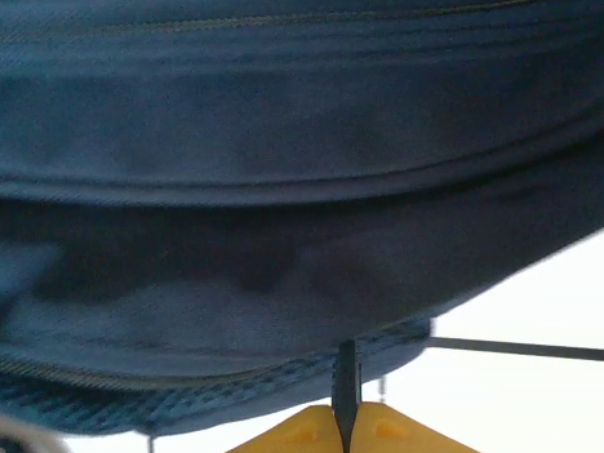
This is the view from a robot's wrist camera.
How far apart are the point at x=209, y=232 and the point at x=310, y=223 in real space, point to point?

about 3.1 centimetres

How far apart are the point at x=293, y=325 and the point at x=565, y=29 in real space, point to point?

about 10.7 centimetres

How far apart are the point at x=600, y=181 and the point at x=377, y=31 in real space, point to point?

about 7.0 centimetres

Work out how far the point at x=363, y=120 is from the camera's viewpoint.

about 13.9 centimetres

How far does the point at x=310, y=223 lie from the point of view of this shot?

about 14.6 centimetres

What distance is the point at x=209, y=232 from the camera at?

about 15.4 centimetres

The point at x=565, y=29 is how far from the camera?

about 12.9 centimetres

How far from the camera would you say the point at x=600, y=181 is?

about 12.7 centimetres

